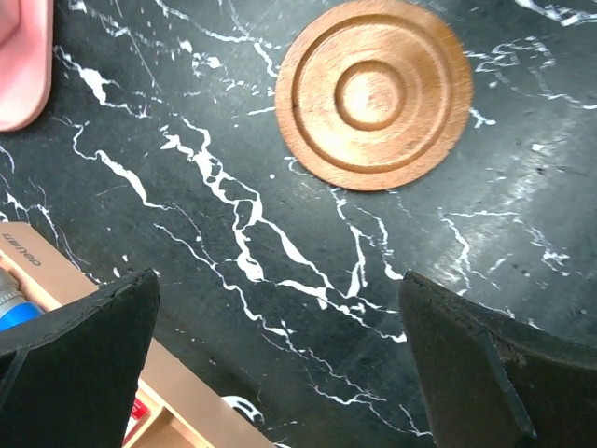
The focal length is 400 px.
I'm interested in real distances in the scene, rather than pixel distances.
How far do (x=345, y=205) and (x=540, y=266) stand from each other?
0.113 m

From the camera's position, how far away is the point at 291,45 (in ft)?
0.777

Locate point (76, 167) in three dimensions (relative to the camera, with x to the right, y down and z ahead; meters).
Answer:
(-0.150, -0.038, 0.267)

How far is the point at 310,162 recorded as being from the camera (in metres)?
0.237

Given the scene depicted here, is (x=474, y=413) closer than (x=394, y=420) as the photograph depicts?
Yes

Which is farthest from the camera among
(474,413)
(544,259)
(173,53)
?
(173,53)

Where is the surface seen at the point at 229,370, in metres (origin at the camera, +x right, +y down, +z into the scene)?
(-0.044, 0.093, 0.253)

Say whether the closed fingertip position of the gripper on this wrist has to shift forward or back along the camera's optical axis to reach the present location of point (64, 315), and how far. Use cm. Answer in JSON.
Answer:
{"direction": "back", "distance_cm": 5.6}

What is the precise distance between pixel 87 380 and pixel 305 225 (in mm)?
167

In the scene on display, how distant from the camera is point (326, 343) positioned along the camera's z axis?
245 mm

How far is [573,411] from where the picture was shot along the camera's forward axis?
0.062 metres

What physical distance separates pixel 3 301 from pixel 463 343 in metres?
0.272

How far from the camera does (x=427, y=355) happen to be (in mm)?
121

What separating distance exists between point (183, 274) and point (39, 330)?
175 millimetres

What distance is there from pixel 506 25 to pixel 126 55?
9.14 inches

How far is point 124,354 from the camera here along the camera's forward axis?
0.375 ft

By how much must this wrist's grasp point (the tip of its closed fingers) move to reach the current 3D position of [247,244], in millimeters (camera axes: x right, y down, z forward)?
(-24, -7, 102)

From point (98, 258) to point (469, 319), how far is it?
0.243 meters

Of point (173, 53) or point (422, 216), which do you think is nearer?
point (422, 216)

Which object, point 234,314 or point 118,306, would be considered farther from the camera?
point 234,314

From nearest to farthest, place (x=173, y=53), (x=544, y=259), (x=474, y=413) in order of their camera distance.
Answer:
(x=474, y=413)
(x=544, y=259)
(x=173, y=53)

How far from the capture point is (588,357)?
7.1 cm

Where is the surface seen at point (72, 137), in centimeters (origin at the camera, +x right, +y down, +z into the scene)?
(-15.4, -5.9, 26.7)

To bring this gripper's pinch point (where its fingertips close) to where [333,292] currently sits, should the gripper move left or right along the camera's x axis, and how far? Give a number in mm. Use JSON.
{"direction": "right", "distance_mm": 29}

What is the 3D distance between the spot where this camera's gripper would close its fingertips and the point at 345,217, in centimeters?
10.3

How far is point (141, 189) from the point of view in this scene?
0.854ft

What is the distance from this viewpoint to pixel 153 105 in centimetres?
25.9
